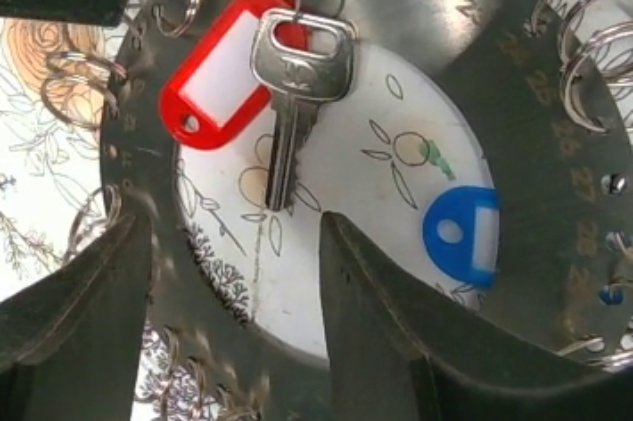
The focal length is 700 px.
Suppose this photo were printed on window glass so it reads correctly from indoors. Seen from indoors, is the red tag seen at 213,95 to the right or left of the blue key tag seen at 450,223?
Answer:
Left.
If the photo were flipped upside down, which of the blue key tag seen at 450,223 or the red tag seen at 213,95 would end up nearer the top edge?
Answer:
The blue key tag.
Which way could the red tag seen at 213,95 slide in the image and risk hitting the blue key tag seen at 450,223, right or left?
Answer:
Right.
